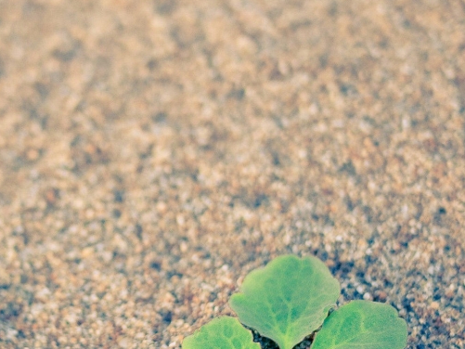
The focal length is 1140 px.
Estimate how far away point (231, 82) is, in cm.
39.4
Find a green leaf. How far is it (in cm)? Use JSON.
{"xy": [287, 300], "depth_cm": 31.6}
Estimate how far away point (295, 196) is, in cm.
35.7
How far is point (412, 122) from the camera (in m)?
0.369
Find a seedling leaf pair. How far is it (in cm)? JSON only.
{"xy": [289, 324], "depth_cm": 31.3}
